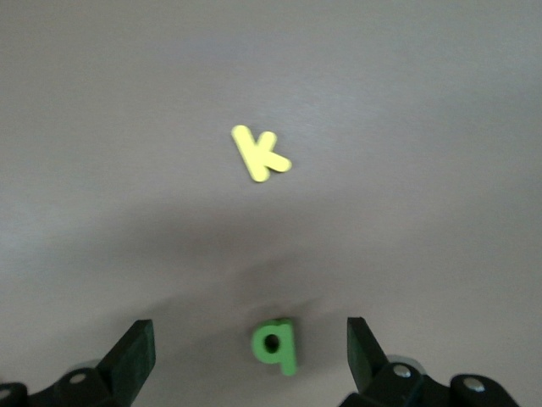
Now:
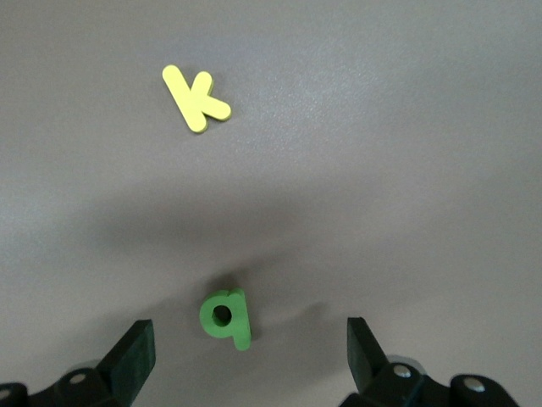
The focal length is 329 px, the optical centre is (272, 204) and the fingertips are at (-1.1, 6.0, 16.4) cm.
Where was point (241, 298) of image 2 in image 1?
[290, 328]
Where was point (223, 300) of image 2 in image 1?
[274, 329]
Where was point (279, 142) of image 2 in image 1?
[327, 190]
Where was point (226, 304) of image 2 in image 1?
[276, 333]
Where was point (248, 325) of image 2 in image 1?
[295, 352]
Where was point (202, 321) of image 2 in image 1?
[253, 348]
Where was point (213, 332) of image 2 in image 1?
[263, 358]
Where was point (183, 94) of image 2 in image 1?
[248, 149]
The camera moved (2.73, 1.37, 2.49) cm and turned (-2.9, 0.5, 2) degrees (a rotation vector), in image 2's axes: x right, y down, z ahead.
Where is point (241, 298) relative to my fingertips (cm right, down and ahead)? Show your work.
In image 1: (290, 328)
Lens distortion: small
Without the rotation = (290, 328) rotated by (2.9, -0.5, -2) degrees = (291, 309)
Shift in x = 291 - 241 = 50 px
Pixels from centre = 291 - 272 = 19 px
Depth = (focal length × move right - pixels from centre × move ahead) / shift = (329 × 2.73 - 19 × 2.49) / 50 = (898.17 - 47.31) / 50 = 850.86 / 50 = 17.0 cm
Right of the camera = (x - centre x) × depth / focal length = (241 - 272) × 17.0 / 329 = -1.6 cm
Down from the camera = (y - centre y) × depth / focal length = (298 - 204) × 17.0 / 329 = 4.9 cm
From the fingertips = (right, down, depth) - fingertips = (-1.6, 4.9, 17.0) - (-1.1, 6.0, 16.4) = (-0.5, -1.1, 0.6) cm
Between the fingers? maybe
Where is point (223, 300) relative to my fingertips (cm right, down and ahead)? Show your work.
In image 1: (274, 329)
Lens distortion: small
Without the rotation = (274, 329) rotated by (2.9, -0.5, -2) degrees = (275, 310)
Shift in x = 275 - 223 = 52 px
Pixels from centre = 275 - 272 = 3 px
Depth = (focal length × move right - pixels from centre × move ahead) / shift = (329 × 2.73 - 3 × 2.49) / 52 = (898.17 - 7.47) / 52 = 890.7 / 52 = 17.1 cm
Right of the camera = (x - centre x) × depth / focal length = (223 - 272) × 17.1 / 329 = -2.5 cm
Down from the camera = (y - centre y) × depth / focal length = (300 - 204) × 17.1 / 329 = 5.0 cm
From the fingertips = (right, down, depth) - fingertips = (-2.5, 5.0, 17.1) - (-1.1, 6.0, 16.4) = (-1.4, -1.0, 0.7) cm
Between the fingers? maybe
